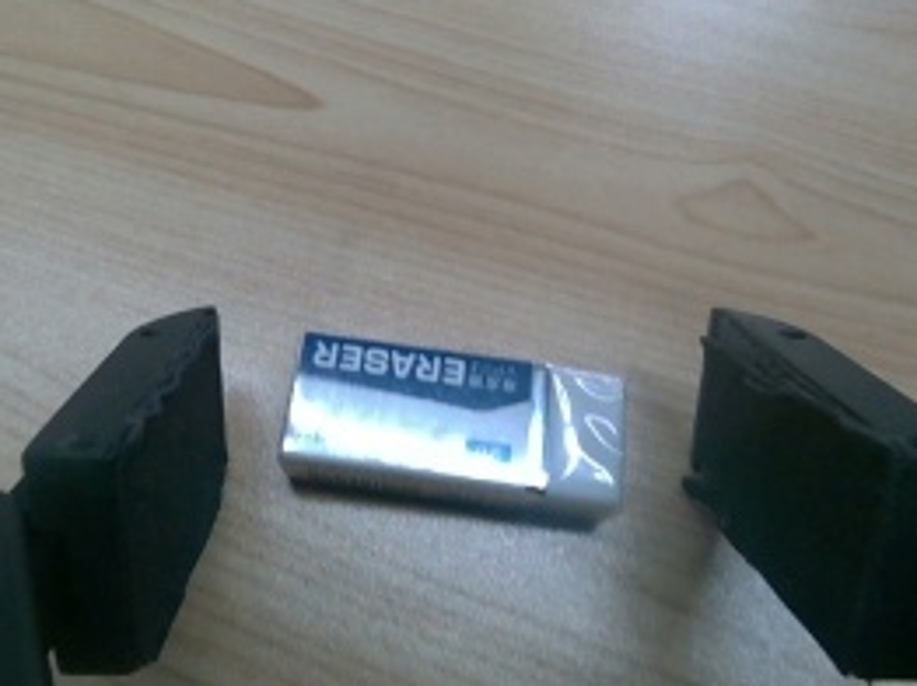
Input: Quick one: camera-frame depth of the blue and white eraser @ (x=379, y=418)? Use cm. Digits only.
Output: 9.7
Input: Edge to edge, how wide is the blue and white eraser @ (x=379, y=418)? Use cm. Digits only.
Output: 1.8
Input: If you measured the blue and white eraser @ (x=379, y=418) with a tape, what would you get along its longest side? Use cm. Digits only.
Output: 4.2
